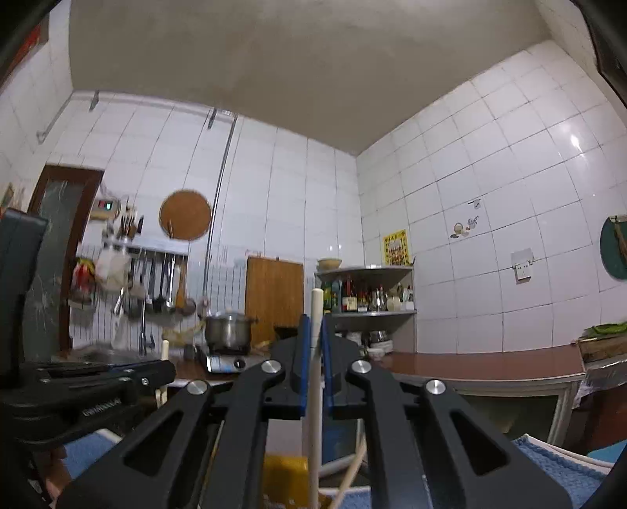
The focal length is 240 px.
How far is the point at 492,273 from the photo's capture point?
115.5cm

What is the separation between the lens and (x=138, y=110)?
131.2 centimetres

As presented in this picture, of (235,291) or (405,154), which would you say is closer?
(235,291)

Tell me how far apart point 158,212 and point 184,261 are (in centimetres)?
39.1

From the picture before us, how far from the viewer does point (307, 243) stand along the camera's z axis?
6.229 feet

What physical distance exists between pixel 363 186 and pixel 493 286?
1593mm

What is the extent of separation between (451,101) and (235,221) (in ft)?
6.457

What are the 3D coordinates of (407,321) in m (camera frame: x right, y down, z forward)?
(0.692, 0.471, 1.649)

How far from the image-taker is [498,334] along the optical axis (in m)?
1.049

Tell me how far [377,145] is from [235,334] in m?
2.143

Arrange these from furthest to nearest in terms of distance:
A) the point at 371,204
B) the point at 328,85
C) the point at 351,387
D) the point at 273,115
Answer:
the point at 371,204 > the point at 273,115 > the point at 328,85 > the point at 351,387

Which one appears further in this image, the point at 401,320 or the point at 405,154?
the point at 405,154

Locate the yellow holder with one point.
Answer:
[284,476]

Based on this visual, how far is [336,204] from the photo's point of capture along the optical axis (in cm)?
217.2

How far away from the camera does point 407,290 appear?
1.634 metres

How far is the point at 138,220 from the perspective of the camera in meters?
1.236

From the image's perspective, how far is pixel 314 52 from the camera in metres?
1.231

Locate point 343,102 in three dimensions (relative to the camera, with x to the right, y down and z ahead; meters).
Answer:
(0.247, -1.306, 1.722)
